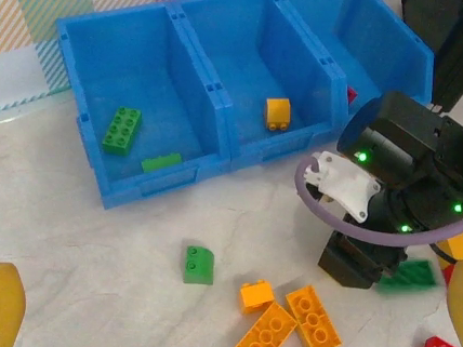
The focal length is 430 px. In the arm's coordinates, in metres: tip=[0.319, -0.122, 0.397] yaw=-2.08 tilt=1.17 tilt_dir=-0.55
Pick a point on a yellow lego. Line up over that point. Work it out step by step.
Yellow lego: at (272, 329)
Where the gripper would land: below the picture
Gap right in the picture: about 0.074 m
Gap up in the picture: about 0.089 m
Picture right, in the arm's axes = (cos(yaw), sin(yaw)) = (cos(-2.08), sin(-2.08)) = (-0.487, -0.873)
Picture up, in the arm's axes = (-sin(yaw), cos(yaw)) = (0.873, -0.487)
Move = gap right * picture right + gap up * picture up = 0.074 * (-0.487, -0.873) + 0.089 * (0.873, -0.487) = (0.042, -0.108) m
New position = tip + move = (0.319, -0.122) + (0.042, -0.108) = (0.361, -0.230) m
Distance to move = sqrt(0.042^2 + (-0.108)^2) = 0.116 m
Lined up already (within 0.02 m)? 0.116 >= 0.02, so no
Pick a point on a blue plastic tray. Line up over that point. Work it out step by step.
Blue plastic tray: at (199, 63)
Where the gripper would land: below the picture
Gap right in the picture: about -0.013 m
Gap up in the picture: about 0.360 m
Picture right, in the arm's axes = (cos(yaw), sin(yaw)) = (cos(-2.08), sin(-2.08)) = (-0.487, -0.873)
Picture up, in the arm's axes = (-sin(yaw), cos(yaw)) = (0.873, -0.487)
Move = gap right * picture right + gap up * picture up = -0.013 * (-0.487, -0.873) + 0.360 * (0.873, -0.487) = (0.321, -0.164) m
New position = tip + move = (0.319, -0.122) + (0.321, -0.164) = (0.640, -0.286) m
Distance to move = sqrt(0.321^2 + (-0.164)^2) = 0.360 m
Lined up already (within 0.02 m)? 0.360 >= 0.02, so no
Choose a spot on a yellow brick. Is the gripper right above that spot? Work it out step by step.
Yellow brick: at (256, 295)
Where the gripper would land: below the picture
Gap right in the picture: about 0.058 m
Gap up in the picture: about 0.118 m
Picture right, in the arm's axes = (cos(yaw), sin(yaw)) = (cos(-2.08), sin(-2.08)) = (-0.487, -0.873)
Picture up, in the arm's axes = (-sin(yaw), cos(yaw)) = (0.873, -0.487)
Move = gap right * picture right + gap up * picture up = 0.058 * (-0.487, -0.873) + 0.118 * (0.873, -0.487) = (0.075, -0.108) m
New position = tip + move = (0.319, -0.122) + (0.075, -0.108) = (0.394, -0.230) m
Distance to move = sqrt(0.075^2 + (-0.108)^2) = 0.131 m
Lined up (within 0.02 m)? 0.131 >= 0.02, so no
